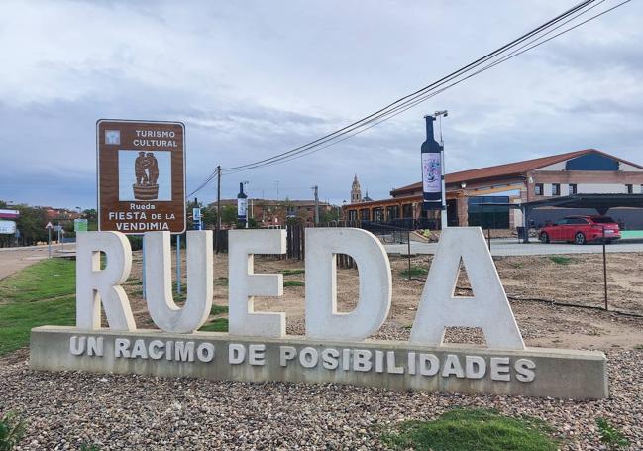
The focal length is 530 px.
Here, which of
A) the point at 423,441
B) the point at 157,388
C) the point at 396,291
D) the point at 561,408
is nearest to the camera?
the point at 423,441

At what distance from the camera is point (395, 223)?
147ft

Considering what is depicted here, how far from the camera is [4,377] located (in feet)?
21.6

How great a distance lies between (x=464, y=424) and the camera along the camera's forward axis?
4297 mm

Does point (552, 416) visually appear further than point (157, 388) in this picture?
No

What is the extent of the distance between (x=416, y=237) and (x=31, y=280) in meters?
23.7

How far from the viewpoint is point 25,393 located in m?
5.86

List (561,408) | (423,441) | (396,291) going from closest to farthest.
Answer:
(423,441), (561,408), (396,291)

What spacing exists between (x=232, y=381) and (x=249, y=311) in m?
0.81

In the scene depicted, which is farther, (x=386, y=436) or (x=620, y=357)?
(x=620, y=357)

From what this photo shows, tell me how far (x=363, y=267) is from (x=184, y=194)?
6777 millimetres

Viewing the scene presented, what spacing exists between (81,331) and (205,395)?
2204mm

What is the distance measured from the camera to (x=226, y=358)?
6113mm

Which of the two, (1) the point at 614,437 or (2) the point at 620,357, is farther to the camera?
(2) the point at 620,357

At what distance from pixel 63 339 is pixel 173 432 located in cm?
305

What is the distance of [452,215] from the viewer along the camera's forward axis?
47.2m

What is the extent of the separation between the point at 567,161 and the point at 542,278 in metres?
40.4

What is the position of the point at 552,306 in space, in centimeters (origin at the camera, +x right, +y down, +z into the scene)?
(469, 165, 1073)

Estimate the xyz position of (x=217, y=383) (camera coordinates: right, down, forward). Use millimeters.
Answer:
(-1184, 1793, 6020)

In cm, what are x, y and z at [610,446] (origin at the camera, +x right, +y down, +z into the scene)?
(216, 165, 394)

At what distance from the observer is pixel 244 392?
5629mm

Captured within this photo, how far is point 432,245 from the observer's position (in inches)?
1146

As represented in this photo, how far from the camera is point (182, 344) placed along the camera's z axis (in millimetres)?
6277
